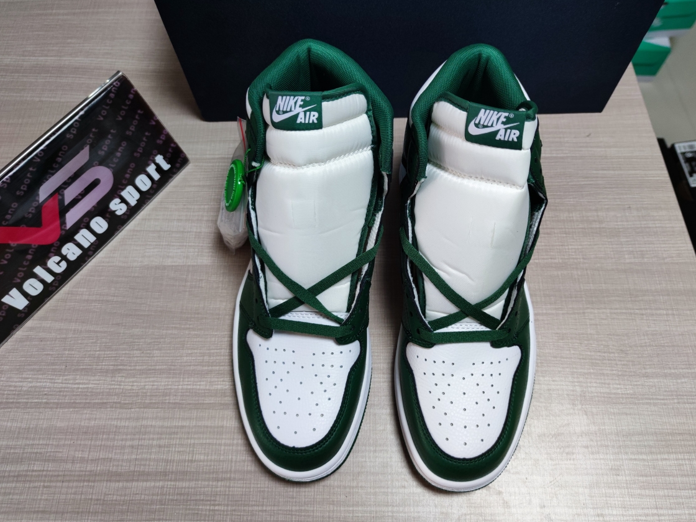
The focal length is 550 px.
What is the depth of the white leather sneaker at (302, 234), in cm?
36.9
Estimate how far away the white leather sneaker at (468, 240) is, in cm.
36.9
